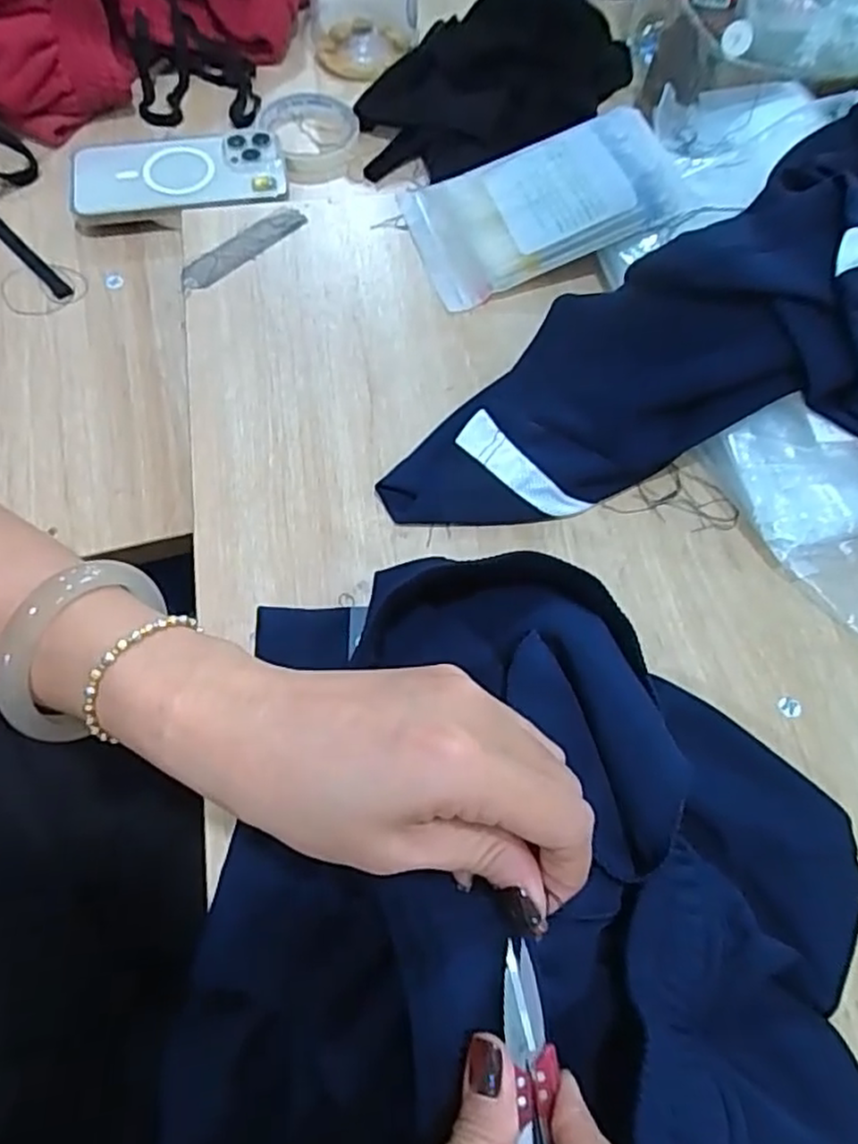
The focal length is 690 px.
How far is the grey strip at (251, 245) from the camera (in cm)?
48.1
